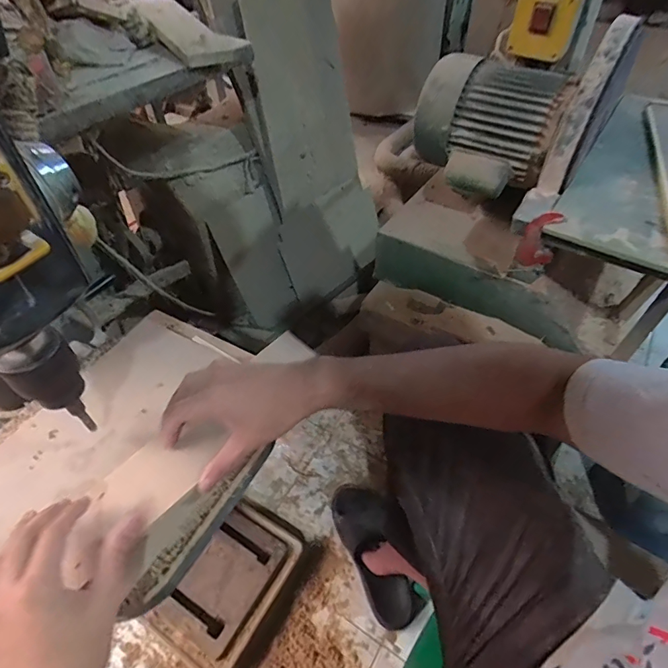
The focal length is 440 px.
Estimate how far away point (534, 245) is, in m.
0.551
